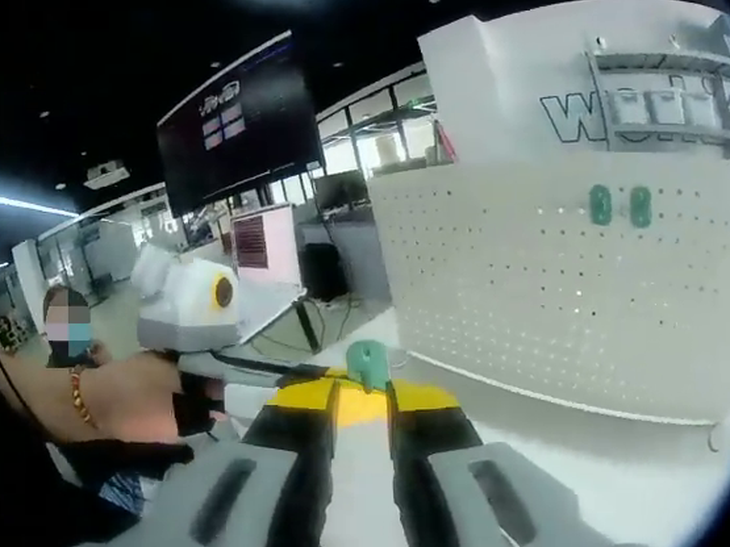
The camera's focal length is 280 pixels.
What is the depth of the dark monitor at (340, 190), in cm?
331.5
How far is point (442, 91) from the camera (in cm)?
245.0
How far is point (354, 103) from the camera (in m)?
4.371
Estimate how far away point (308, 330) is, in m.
0.930
